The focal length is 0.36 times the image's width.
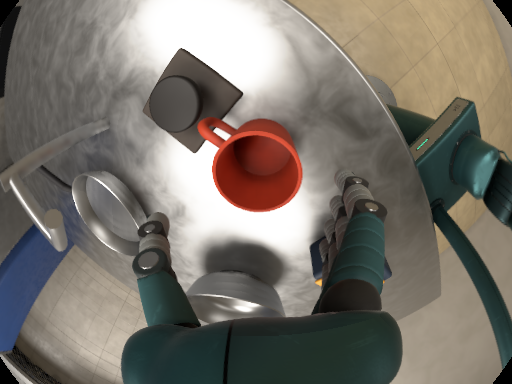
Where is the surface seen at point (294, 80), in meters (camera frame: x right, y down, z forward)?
(0.048, -0.138, 0.195)

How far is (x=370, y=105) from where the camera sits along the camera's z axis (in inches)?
7.71

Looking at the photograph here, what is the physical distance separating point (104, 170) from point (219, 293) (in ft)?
1.142

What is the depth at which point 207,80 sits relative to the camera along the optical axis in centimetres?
19.1

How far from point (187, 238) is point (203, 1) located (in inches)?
16.76

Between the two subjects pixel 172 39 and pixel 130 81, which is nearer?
pixel 172 39

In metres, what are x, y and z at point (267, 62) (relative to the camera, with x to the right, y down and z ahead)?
(0.014, -0.159, 0.186)

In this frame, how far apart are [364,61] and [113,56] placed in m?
1.220

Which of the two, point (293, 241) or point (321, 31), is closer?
point (321, 31)

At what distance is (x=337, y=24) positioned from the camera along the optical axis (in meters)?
0.680

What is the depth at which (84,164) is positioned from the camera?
29.5 cm

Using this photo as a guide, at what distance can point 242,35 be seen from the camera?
0.551 ft

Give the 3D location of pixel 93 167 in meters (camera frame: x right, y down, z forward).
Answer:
(-0.366, -0.055, 0.296)

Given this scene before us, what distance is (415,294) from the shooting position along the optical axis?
1.599 ft

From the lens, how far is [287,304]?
1.652 feet

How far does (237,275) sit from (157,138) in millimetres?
305

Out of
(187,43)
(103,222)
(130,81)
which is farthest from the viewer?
(103,222)

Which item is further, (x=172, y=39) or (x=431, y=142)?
(x=431, y=142)

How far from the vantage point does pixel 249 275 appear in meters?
0.378

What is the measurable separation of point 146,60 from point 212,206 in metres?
0.266

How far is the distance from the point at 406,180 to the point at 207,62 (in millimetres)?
361

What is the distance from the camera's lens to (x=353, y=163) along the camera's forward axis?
24.4cm

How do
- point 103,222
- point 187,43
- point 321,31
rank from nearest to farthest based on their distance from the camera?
point 321,31
point 187,43
point 103,222
